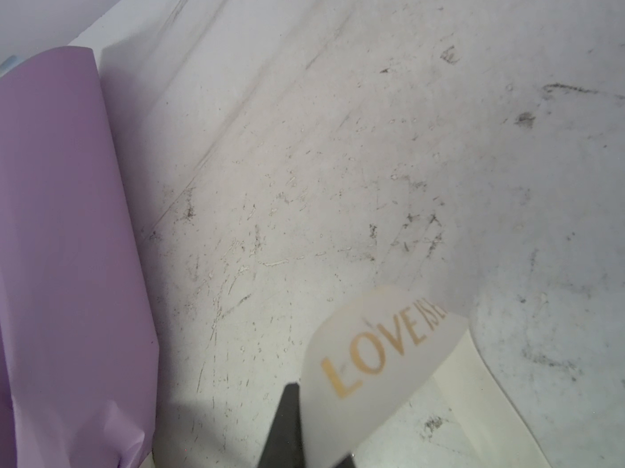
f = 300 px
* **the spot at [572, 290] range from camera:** 14.6 cm
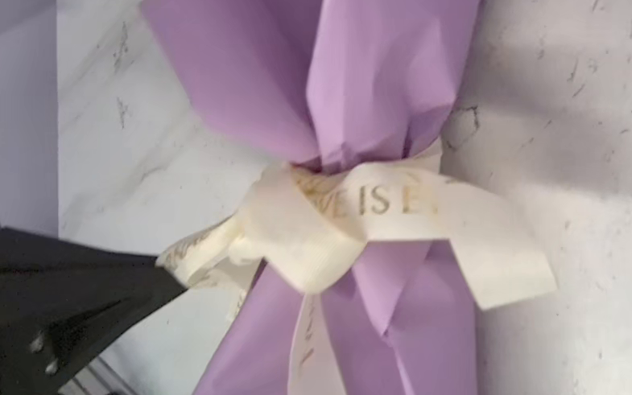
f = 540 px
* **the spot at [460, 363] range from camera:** 21.9 cm
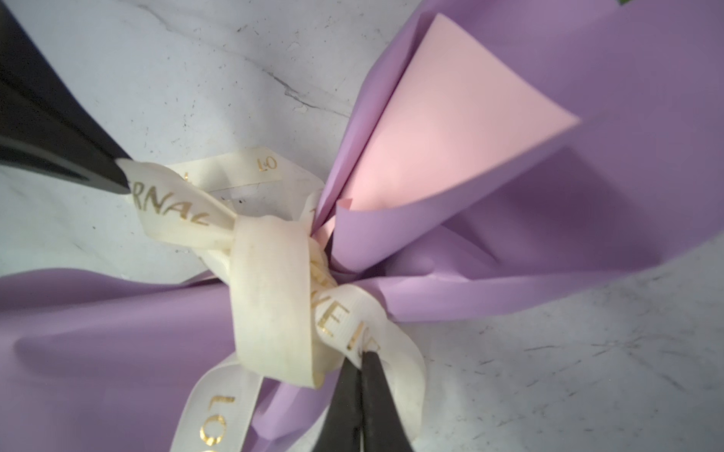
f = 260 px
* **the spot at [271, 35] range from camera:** 21.3 cm
